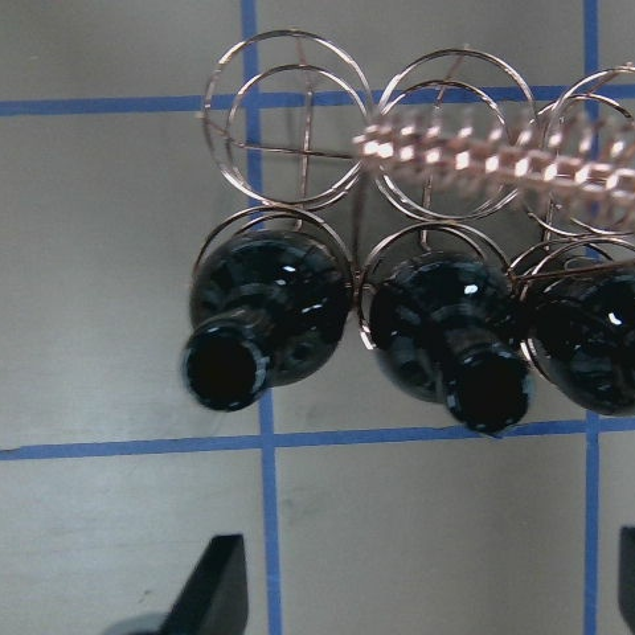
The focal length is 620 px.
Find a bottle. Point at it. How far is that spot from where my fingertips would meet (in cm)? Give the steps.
Where the fingertips would meet: pixel (427, 539), depth ≈ 16.0 cm
Bottle: pixel (269, 303), depth ≈ 21.4 cm
Ahead = object depth − fingertip depth = 21.4 − 16.0 = 5.4 cm
Right of the fingertips ≈ -5.1 cm
Down from the fingertips ≈ -6.3 cm
Straight-line distance = √(ahead² + right² + down²) = √(5.4² + (-5.1)² + (-6.3)²) = 9.7 cm
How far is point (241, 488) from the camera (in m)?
0.449
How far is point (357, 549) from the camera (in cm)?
45.6
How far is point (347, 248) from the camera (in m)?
0.436
